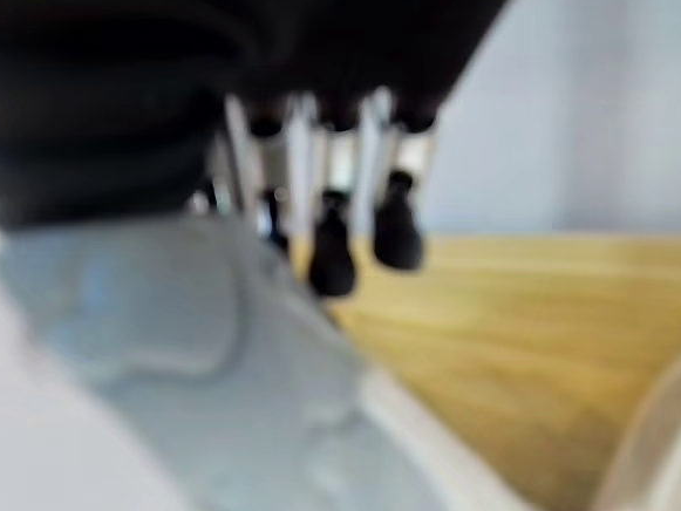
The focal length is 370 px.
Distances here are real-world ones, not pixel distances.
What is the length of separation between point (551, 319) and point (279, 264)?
0.823 ft

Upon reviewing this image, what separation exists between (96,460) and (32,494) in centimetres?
1.8

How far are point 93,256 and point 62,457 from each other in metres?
0.041

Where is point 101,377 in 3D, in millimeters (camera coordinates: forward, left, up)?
(60, 41, -21)

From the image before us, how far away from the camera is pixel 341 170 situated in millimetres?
103

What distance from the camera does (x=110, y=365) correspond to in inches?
2.39

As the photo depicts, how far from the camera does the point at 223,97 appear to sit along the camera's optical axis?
6.6 centimetres

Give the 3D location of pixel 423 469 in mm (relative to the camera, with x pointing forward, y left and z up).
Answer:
(99, -22, -58)

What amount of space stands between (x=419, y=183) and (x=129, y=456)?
0.091 metres

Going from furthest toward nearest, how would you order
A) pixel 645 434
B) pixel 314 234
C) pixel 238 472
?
1. pixel 645 434
2. pixel 314 234
3. pixel 238 472

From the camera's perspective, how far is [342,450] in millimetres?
79

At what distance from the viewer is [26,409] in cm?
5.9

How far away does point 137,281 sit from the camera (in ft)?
0.220

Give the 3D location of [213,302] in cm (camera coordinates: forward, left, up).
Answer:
(7.2, 2.5, -1.0)

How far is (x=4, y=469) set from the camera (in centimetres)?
6.6

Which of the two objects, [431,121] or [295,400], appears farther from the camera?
[431,121]

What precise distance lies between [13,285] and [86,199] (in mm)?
20

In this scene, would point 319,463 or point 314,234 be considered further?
point 314,234

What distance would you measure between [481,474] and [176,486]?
94 millimetres

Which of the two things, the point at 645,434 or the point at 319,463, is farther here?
the point at 645,434

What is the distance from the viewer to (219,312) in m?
0.072

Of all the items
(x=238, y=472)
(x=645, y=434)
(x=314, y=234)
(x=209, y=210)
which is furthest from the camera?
(x=645, y=434)

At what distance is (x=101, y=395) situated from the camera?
60mm
